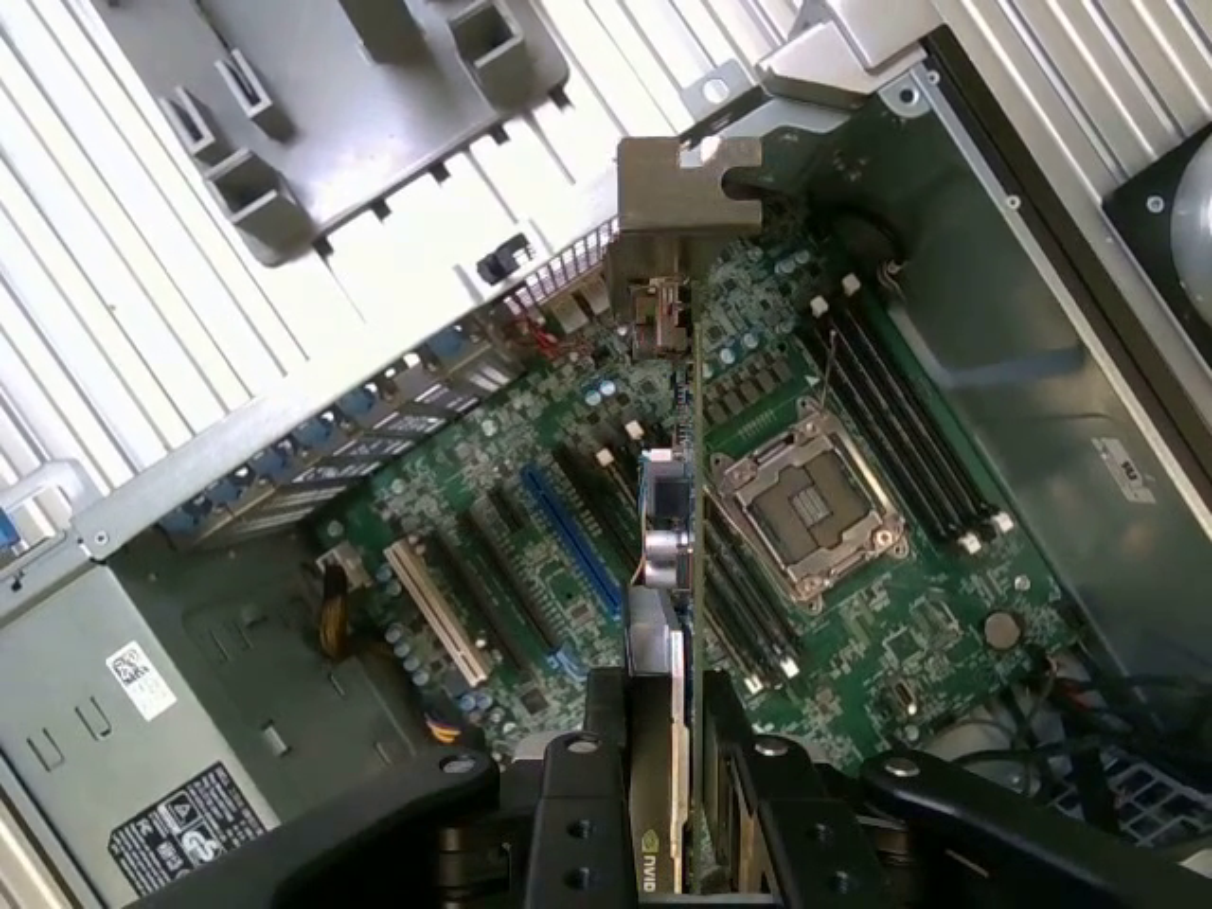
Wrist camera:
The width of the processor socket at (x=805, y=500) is 77 millimeters.
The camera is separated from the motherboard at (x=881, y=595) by 401 millimeters.
